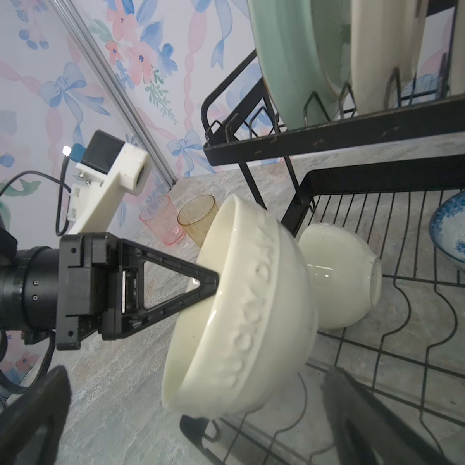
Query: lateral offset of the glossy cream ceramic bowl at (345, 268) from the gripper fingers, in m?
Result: 0.139 right
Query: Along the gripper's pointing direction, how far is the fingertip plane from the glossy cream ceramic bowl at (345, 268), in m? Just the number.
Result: 0.136
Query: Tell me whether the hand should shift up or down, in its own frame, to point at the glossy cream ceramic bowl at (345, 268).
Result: down
